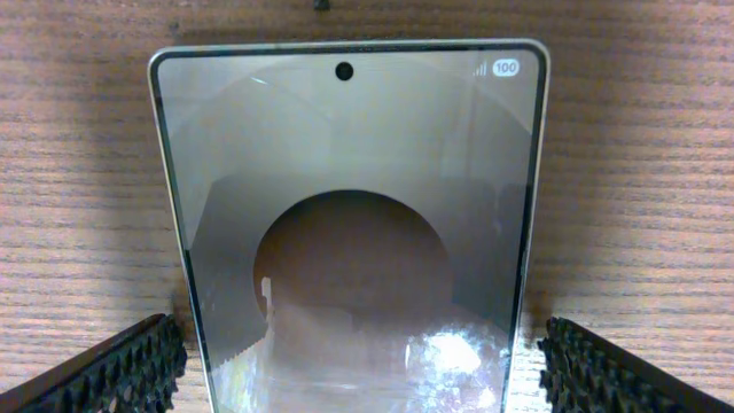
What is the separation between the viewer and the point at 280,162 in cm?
7.7

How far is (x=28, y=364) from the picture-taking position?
101 mm

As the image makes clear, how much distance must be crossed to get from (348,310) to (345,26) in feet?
0.209

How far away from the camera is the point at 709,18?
76 mm

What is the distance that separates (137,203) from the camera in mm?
88

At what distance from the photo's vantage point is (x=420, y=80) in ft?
0.235

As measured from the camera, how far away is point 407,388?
9.7cm

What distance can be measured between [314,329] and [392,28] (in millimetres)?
71

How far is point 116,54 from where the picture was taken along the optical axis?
0.255ft

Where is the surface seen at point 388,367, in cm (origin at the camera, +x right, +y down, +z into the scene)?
(0.5, 4.1, 9.5)

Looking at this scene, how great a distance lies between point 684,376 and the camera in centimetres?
10.4

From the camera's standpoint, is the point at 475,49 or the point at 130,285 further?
the point at 130,285

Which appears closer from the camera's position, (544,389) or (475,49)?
(475,49)

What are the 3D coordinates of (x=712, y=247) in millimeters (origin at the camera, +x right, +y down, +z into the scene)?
(85, 10, 92)

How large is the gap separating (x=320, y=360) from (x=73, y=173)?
74mm

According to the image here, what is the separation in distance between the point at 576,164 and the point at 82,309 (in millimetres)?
128

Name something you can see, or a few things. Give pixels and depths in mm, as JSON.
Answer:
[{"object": "phone", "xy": [349, 196], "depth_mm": 80}]
